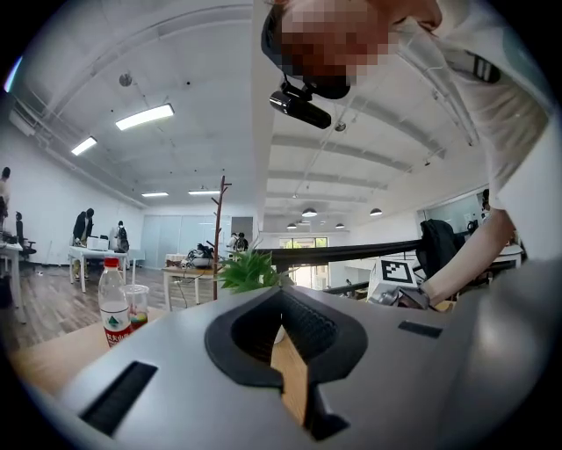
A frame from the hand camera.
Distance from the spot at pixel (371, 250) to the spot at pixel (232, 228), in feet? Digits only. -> 17.5
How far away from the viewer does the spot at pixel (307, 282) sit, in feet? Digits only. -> 27.4
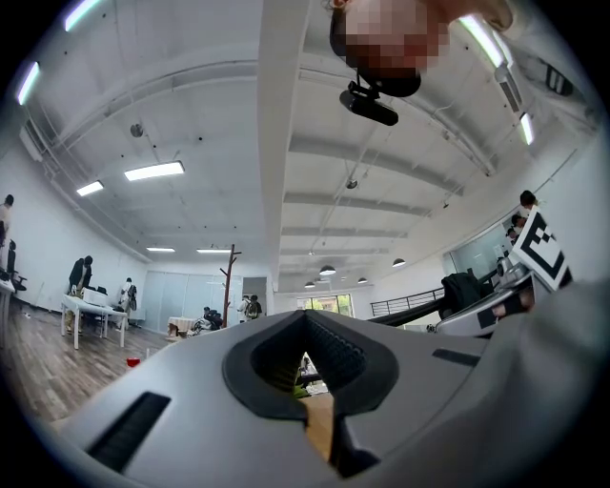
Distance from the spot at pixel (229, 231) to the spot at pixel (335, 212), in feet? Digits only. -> 12.2
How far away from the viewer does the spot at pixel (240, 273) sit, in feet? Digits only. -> 17.4
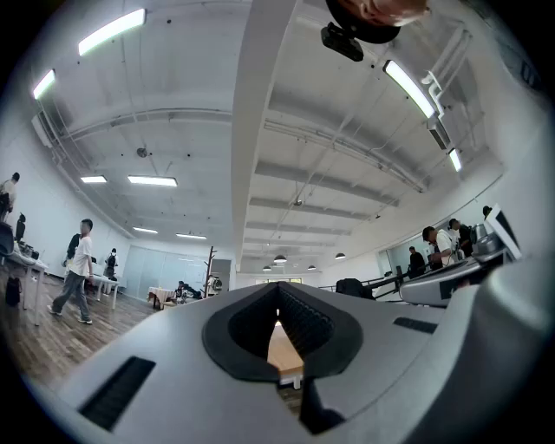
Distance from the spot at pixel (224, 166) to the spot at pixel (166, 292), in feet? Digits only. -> 16.7
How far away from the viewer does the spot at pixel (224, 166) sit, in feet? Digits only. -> 10.0
